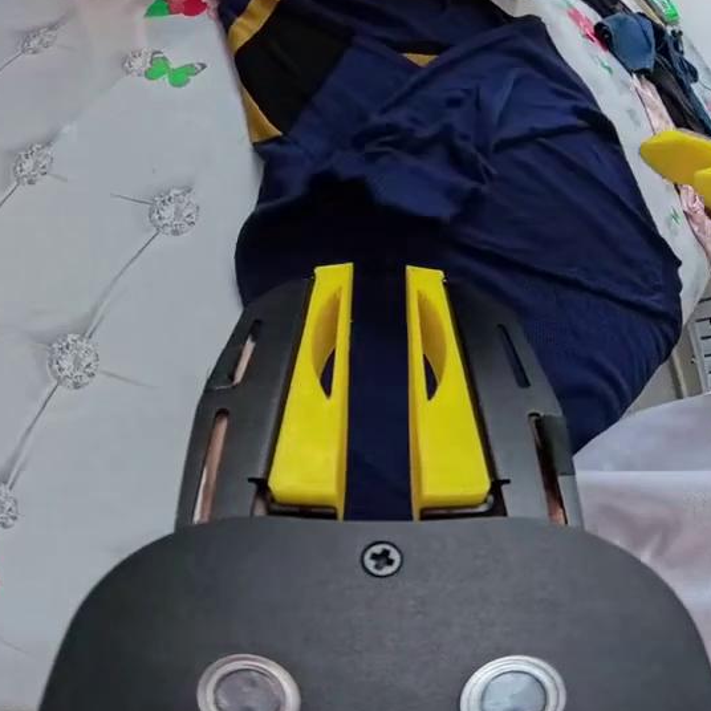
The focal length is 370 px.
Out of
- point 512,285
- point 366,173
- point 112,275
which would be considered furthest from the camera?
point 512,285

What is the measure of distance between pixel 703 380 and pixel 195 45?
2.385 meters

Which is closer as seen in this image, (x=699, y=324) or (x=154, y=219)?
(x=154, y=219)

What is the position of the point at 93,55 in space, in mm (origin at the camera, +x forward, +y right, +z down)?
(185, -215, -212)

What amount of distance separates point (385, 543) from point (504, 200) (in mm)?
307

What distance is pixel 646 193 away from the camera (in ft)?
1.338

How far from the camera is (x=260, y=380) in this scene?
0.086m

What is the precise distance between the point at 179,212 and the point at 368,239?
0.413 ft

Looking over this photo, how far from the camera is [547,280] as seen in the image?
11.67 inches

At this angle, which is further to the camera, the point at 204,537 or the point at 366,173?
the point at 366,173

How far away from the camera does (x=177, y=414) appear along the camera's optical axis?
0.205m

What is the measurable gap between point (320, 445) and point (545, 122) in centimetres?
41.8

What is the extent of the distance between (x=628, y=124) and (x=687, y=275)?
0.271m

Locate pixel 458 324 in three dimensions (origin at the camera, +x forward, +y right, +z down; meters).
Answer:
(0.097, 0.027, -0.008)

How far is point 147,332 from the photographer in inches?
7.95

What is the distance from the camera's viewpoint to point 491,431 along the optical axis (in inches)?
2.94

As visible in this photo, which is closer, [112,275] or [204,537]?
[204,537]

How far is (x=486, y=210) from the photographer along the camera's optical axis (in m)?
0.279

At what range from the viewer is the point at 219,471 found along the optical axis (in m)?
0.072

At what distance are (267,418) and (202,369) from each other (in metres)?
0.150

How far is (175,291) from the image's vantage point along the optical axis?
208mm

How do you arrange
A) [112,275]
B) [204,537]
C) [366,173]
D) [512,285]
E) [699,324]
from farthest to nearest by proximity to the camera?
1. [699,324]
2. [512,285]
3. [366,173]
4. [112,275]
5. [204,537]

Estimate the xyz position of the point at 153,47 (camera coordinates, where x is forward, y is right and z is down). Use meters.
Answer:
(0.202, -0.169, -0.226)
